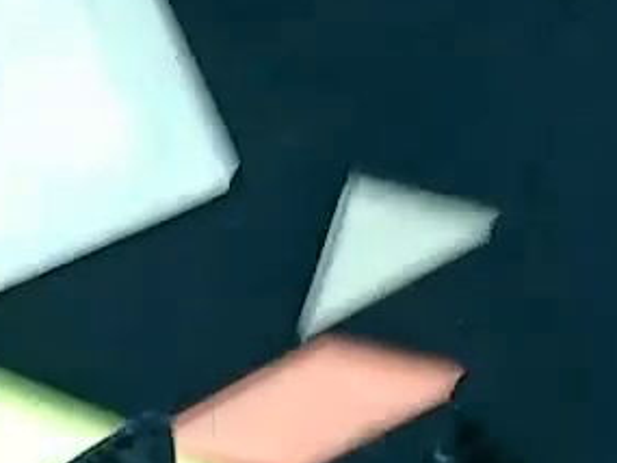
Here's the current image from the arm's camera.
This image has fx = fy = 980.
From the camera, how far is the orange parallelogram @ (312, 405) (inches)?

I'd say 9.6in.

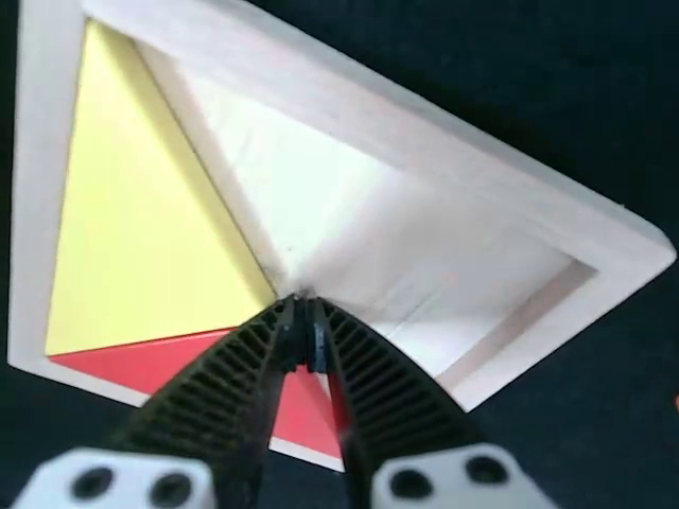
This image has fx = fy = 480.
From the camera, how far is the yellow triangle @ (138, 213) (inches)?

I'd say 4.1in.

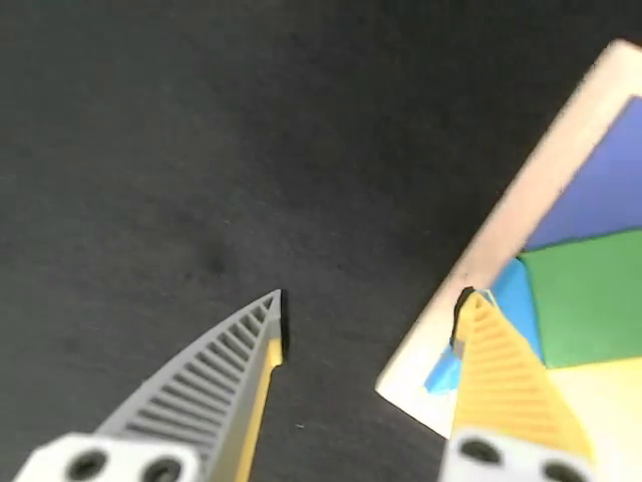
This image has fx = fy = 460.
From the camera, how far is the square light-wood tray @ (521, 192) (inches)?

I'd say 5.0in.

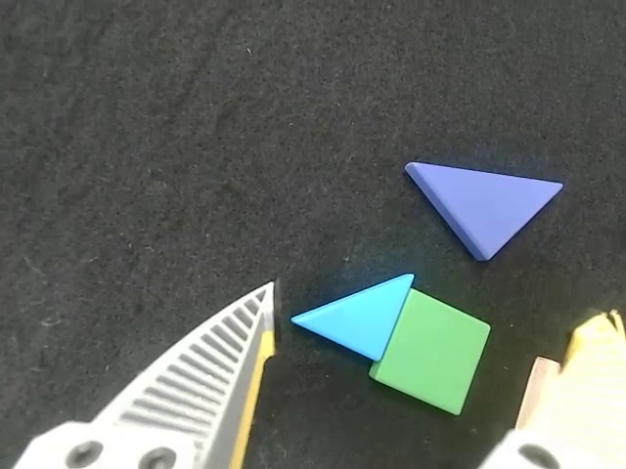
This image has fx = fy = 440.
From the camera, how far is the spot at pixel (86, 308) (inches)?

I'd say 5.7in.

